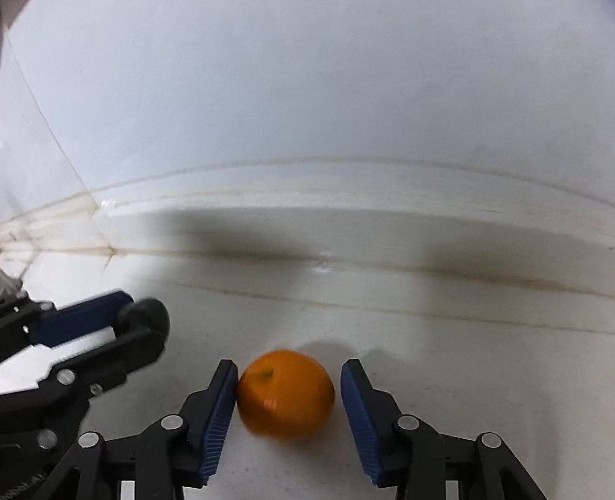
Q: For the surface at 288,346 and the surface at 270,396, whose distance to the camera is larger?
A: The surface at 288,346
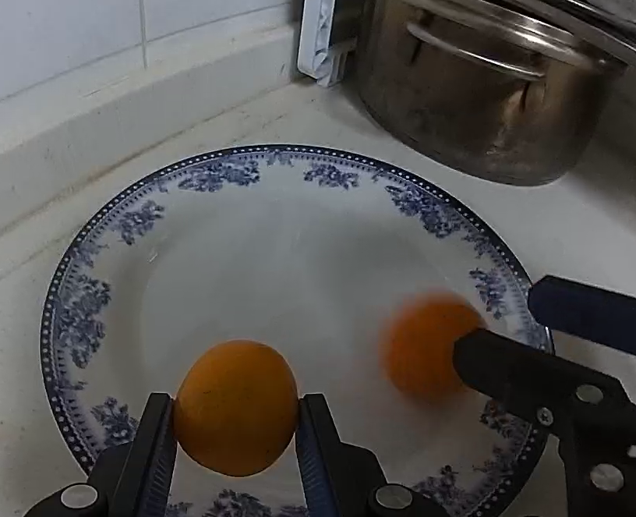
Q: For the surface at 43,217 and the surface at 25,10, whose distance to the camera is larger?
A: The surface at 43,217
